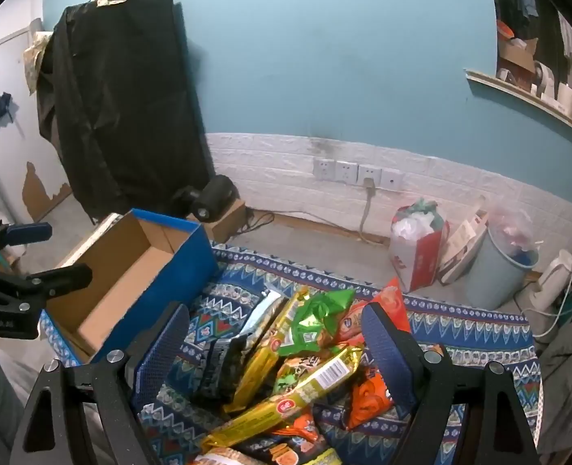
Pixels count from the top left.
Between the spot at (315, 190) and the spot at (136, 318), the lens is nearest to the spot at (136, 318).
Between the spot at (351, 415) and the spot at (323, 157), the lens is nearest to the spot at (351, 415).
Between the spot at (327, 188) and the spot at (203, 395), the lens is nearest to the spot at (203, 395).
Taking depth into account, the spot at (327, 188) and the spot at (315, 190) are 52 mm apart.
